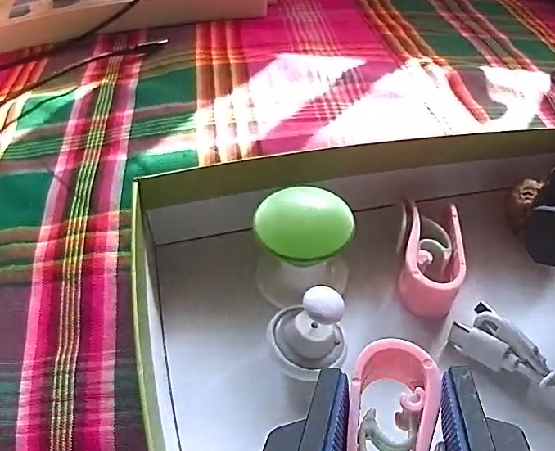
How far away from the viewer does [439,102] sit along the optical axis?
27.1 cm

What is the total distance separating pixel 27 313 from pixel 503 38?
0.364 m

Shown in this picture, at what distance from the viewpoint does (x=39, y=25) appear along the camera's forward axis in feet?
1.079

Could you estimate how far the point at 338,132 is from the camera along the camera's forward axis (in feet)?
0.813

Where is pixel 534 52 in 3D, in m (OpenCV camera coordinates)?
(0.189, -0.136, 0.332)

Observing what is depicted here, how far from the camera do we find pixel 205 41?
0.323 metres

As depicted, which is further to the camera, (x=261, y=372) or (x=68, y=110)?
(x=68, y=110)

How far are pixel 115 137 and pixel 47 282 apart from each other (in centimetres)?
9.1

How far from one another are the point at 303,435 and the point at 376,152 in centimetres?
12.6

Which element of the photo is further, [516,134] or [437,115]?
[437,115]

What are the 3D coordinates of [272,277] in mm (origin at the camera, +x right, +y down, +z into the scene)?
(-2, 19, 183)

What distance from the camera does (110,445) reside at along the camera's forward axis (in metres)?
0.144

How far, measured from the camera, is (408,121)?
0.257m

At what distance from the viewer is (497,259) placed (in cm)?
19.0

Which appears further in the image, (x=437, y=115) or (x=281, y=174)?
(x=437, y=115)

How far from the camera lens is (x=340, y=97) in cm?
27.2

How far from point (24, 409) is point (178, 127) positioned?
15.5 centimetres

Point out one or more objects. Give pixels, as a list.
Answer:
- pink clip (394,394)
- white cable (521,362)
